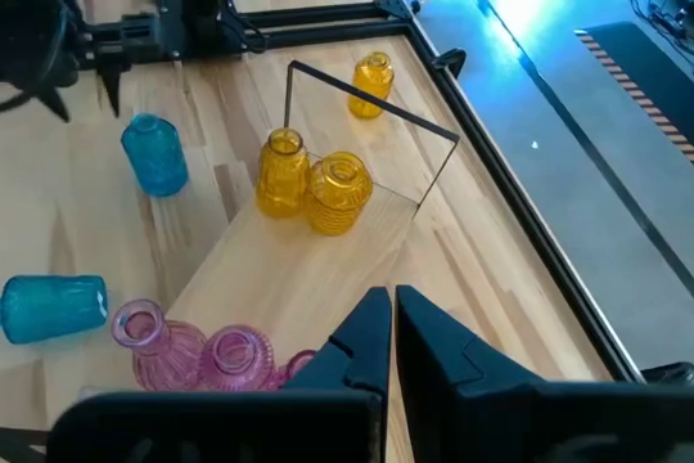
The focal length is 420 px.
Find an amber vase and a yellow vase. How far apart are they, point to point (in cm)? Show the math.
Amber vase: pixel (339, 185), depth ≈ 43.8 cm
Yellow vase: pixel (283, 158), depth ≈ 43.4 cm
Difference in the image plane ≈ 6.5 cm
Depth difference = 43.8 - 43.4 = 0.4 cm
Straight-line distance = √(difference in the image plane² + depth difference²) = √(6.5² + 0.4²) = 6.5 cm
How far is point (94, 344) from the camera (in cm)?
45.2
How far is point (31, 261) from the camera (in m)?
0.481
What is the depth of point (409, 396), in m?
0.087
